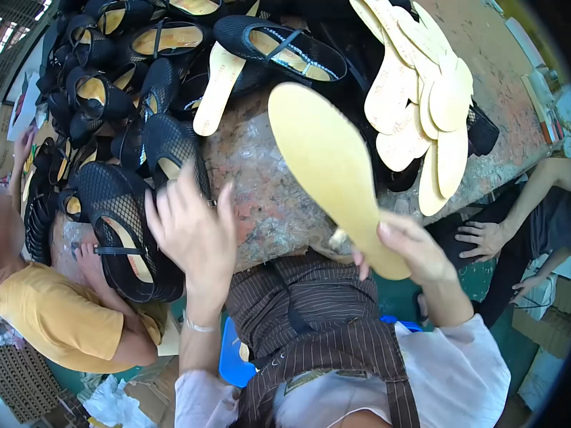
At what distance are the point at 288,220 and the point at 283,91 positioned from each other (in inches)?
10.41

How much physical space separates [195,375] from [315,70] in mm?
526

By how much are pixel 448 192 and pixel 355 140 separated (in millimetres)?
189

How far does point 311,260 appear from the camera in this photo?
477mm

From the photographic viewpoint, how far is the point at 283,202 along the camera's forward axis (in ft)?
1.33

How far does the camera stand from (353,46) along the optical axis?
0.26m

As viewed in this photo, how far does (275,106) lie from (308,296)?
1.174 feet

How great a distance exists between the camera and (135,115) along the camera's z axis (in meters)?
0.34

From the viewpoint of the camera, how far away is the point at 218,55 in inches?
12.54

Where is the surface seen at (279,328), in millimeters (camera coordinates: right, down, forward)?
(-6, 222, 387)

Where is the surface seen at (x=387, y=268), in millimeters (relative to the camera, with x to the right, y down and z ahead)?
(125, 65, 239)

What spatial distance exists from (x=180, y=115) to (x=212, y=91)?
80 mm

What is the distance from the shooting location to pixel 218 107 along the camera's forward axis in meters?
0.34

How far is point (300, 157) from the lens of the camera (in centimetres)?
19.6

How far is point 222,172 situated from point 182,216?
0.23 metres

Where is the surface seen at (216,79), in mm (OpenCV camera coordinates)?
(-115, -243, 326)

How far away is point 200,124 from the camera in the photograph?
345mm

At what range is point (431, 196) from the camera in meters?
0.25
